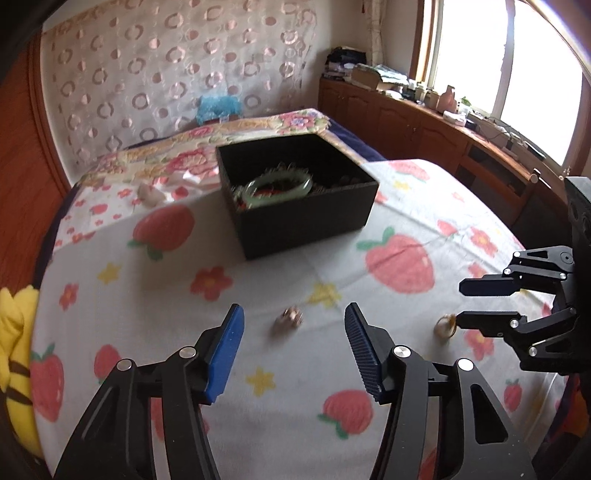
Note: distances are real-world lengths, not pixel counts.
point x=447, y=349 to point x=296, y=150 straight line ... 26.6 cm
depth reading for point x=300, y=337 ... 15.2 cm
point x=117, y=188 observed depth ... 69.6 cm
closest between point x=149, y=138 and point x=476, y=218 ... point x=476, y=218
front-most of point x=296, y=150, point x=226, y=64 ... point x=296, y=150
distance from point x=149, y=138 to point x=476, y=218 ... 210.1 cm
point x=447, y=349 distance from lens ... 14.3 cm
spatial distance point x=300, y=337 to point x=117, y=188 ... 96.5 cm
